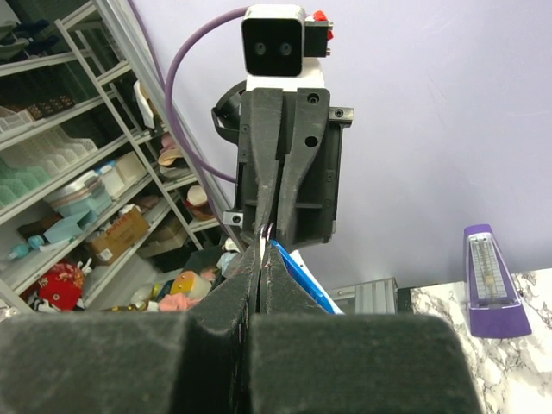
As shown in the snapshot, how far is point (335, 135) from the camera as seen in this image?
23.9 cm

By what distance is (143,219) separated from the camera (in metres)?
2.396

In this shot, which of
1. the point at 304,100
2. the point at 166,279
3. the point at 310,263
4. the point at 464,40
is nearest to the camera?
the point at 304,100

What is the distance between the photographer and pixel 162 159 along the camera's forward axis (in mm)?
2289

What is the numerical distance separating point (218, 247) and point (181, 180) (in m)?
0.602

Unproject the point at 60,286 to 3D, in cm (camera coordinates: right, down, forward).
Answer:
(-112.1, 40.2, 172.7)

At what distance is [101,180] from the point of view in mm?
2156

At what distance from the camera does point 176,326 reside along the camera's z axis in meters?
0.036

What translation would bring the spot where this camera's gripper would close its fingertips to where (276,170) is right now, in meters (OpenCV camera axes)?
(0.005, -0.041, 0.043)

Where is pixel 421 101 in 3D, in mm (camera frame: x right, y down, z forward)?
(250, -188, 588)

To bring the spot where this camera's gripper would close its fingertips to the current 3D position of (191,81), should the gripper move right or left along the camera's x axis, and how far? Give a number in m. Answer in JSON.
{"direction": "left", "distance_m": 0.166}

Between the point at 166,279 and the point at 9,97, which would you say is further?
the point at 166,279

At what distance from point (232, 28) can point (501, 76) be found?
0.456 metres

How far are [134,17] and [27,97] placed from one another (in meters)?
2.013

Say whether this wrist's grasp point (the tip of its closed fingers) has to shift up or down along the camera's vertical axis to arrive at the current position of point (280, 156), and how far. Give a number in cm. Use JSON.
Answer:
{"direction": "up", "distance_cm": 5.1}

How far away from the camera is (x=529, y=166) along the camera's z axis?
1.988 feet

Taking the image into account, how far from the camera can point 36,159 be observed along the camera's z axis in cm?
204.2

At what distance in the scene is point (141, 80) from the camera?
0.658m

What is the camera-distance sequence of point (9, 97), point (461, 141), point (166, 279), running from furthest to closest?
point (166, 279), point (9, 97), point (461, 141)

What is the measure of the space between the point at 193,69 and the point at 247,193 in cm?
50.6

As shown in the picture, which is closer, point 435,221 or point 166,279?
point 435,221

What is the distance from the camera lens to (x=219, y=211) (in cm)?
76.7

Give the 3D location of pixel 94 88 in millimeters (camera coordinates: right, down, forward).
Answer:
(-1306, -856, 2381)

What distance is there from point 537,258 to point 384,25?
0.564m

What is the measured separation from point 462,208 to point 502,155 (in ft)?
0.407

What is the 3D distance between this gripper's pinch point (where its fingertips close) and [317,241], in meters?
0.078

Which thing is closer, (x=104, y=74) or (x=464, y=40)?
(x=464, y=40)
